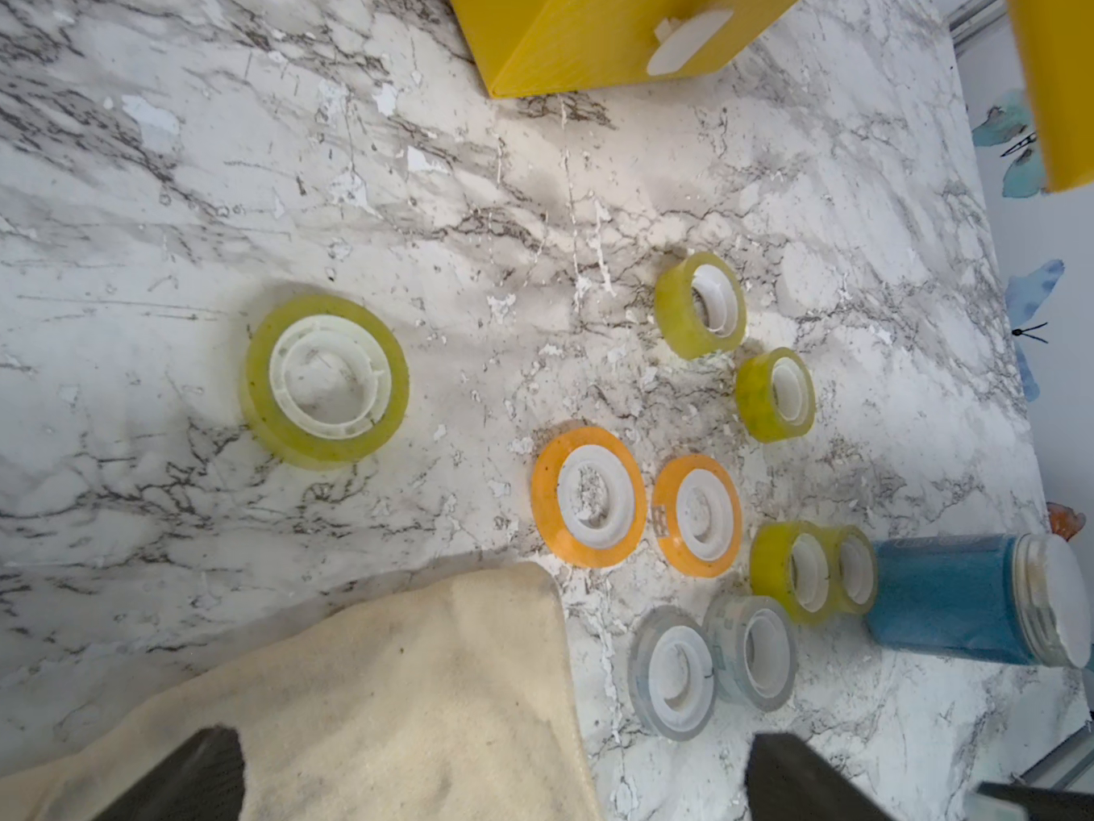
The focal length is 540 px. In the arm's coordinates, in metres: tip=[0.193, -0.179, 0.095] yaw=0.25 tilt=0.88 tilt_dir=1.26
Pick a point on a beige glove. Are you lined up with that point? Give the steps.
Beige glove: pixel (380, 712)
Going straight down, the gripper lands at: (354, 693)
Offset right in the image: about 0.010 m
Offset up in the image: about -0.007 m
Image right, in the arm's axes = (cos(yaw), sin(yaw)) = (cos(0.25), sin(0.25)) = (0.969, 0.247)
Image up, in the arm's axes = (-sin(yaw), cos(yaw)) = (-0.247, 0.969)
Move = offset right * image right + offset up * image up = 0.010 * (0.969, 0.247) + (-0.007) * (-0.247, 0.969) = (0.011, -0.004) m
Target = tip + move = (0.193, -0.179) + (0.011, -0.004) = (0.204, -0.183) m
Length of the move = sqrt(0.011^2 + (-0.004)^2) = 0.012 m
Lined up (within 0.02 m)? 0.012 < 0.02, so yes
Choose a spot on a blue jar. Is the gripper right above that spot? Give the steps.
Blue jar: pixel (970, 597)
Going straight down, the gripper lands at: (354, 693)
Offset right in the image: about 0.306 m
Offset up in the image: about 0.022 m
Image right, in the arm's axes = (cos(yaw), sin(yaw)) = (cos(0.25), sin(0.25)) = (0.969, 0.247)
Image up, in the arm's axes = (-sin(yaw), cos(yaw)) = (-0.247, 0.969)
Move = offset right * image right + offset up * image up = 0.306 * (0.969, 0.247) + 0.022 * (-0.247, 0.969) = (0.291, 0.097) m
Target = tip + move = (0.193, -0.179) + (0.291, 0.097) = (0.484, -0.082) m
Length of the move = sqrt(0.291^2 + 0.097^2) = 0.307 m
Lined up (within 0.02 m)? 0.307 >= 0.02, so no
